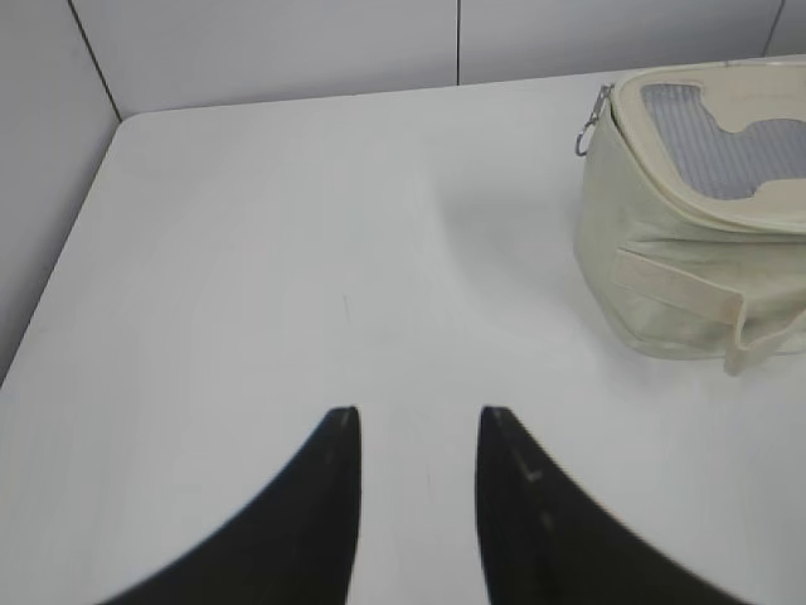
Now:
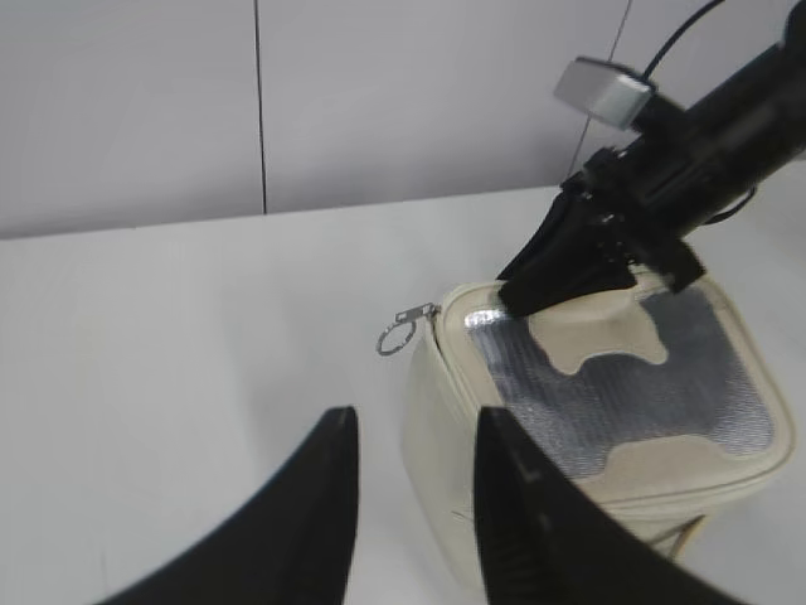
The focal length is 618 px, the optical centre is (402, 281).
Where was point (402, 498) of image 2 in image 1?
[570, 280]
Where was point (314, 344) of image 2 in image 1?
[498, 175]
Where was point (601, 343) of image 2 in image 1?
[769, 111]
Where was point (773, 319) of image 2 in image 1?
out of view
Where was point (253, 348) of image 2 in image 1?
[446, 175]
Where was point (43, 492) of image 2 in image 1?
[292, 251]
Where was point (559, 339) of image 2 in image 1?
[729, 106]
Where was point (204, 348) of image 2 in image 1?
[407, 173]
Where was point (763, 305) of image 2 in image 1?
out of view
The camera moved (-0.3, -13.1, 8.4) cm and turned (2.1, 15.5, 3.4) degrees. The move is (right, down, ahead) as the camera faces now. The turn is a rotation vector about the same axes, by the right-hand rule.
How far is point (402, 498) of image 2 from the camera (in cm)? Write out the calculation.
Same point in image 1: (570, 280)
Lens distortion: small
Without the rotation = (570, 280) rotated by (-2.1, -15.5, -3.4) degrees = (399, 298)
Parallax in y = 298 - 498 = -200 px
Pixels from centre = 298 - 281 = 17 px
Depth = (focal length * move down - pixels from centre * move ahead) / parallax = (618 * (-13.1) - 17 * 8.4) / (-200) = (-8095.8 - 142.8) / (-200) = -8238.6 / (-200) = 41.2 cm
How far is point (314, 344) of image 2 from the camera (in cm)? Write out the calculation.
Same point in image 1: (498, 175)
Lens distortion: small
Without the rotation = (498, 175) rotated by (-2.1, -15.5, -3.4) degrees = (324, 198)
Parallax in y = 198 - 344 = -146 px
Pixels from centre = 198 - 281 = -83 px
Depth = (focal length * move down - pixels from centre * move ahead) / parallax = (618 * (-13.1) - (-83) * 8.4) / (-146) = (-8095.8 - (-697.2)) / (-146) = -7398.6 / (-146) = 50.7 cm
